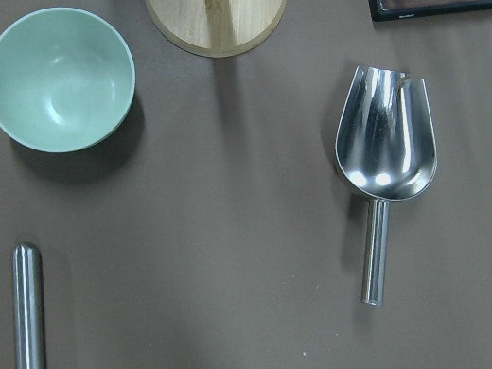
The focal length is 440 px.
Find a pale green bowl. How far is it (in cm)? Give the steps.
Location: (60, 73)
Opposite edges: (59, 8), (59, 151)
Span in pixels = 151 - 8 = 143 px
Physical span ≈ 13.3 cm
Distance from the camera = focal length * physical span / span in pixels = 440 * 13.3 / 143 = 40.9 cm
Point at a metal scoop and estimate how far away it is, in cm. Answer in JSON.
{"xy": [385, 139], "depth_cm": 43.2}
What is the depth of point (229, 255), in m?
0.44
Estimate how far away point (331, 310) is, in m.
0.43
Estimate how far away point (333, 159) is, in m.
0.45
